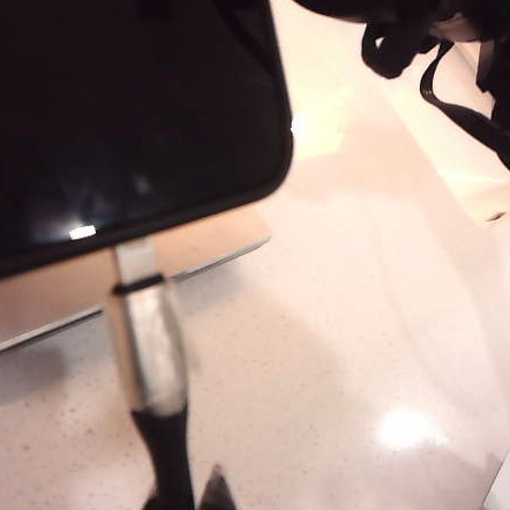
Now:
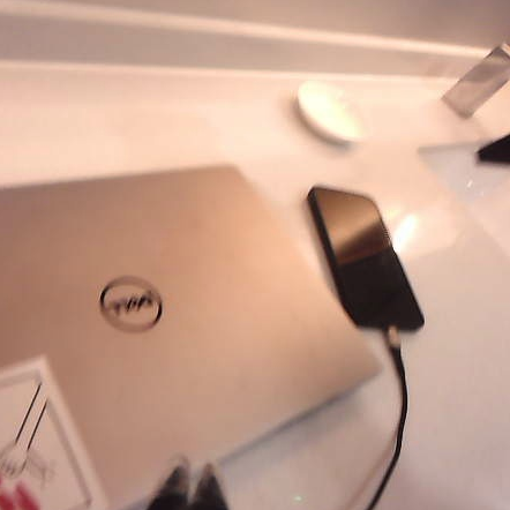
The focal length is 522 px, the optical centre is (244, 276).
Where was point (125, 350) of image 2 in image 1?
out of view
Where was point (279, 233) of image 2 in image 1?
hidden
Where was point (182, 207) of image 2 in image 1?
out of view
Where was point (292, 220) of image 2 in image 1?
hidden
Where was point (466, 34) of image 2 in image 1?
out of view
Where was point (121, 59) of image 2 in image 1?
out of view
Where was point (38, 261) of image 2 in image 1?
out of view
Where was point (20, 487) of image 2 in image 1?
out of view
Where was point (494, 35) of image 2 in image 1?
out of view
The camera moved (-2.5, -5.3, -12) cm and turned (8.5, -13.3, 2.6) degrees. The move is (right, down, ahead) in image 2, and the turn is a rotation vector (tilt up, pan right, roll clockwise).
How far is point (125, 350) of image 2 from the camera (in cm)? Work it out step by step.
Match in image 1: out of view, so can't triangulate
Depth ≈ 31.7 cm
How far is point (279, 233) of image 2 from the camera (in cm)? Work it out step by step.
Match in image 1: hidden, so can't triangulate
Depth ≈ 44.3 cm
